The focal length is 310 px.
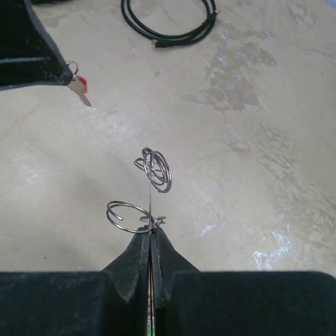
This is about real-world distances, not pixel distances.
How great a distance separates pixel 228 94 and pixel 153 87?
11.4 centimetres

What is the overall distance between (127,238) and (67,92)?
221 millimetres

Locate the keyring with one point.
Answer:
(131, 214)

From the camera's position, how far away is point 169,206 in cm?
39.2

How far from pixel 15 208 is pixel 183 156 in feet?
0.732

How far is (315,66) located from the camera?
19.92 inches

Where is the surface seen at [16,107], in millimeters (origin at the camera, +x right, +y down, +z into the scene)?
(-206, -82, 403)

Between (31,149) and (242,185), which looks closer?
(31,149)

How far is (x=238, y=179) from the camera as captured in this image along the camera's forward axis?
0.419 meters

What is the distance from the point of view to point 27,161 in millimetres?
382

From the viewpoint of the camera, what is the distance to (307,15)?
54.2 cm

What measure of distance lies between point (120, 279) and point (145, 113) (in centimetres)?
36.7

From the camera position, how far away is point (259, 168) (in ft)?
1.408

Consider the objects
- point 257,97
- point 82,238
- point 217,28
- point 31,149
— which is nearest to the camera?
point 82,238

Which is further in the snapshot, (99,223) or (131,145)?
(131,145)

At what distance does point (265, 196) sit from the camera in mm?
417

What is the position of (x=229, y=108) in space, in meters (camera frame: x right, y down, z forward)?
(0.090, -0.088, 0.454)

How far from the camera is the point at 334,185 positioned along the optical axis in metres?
0.439
